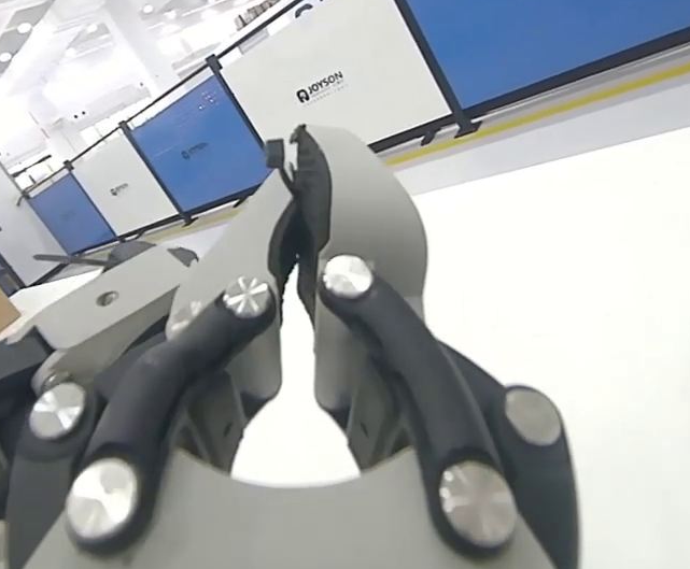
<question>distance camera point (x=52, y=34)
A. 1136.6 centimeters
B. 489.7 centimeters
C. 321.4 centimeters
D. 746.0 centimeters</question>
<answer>B</answer>
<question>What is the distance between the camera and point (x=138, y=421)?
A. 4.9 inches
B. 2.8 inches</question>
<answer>B</answer>
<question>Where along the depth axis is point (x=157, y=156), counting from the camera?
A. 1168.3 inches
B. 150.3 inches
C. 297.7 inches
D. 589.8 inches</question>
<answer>B</answer>
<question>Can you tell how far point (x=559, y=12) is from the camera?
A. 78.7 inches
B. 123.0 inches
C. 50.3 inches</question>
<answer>A</answer>
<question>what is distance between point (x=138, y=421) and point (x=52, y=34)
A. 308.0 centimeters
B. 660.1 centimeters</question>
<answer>B</answer>
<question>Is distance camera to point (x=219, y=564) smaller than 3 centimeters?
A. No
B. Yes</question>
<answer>A</answer>
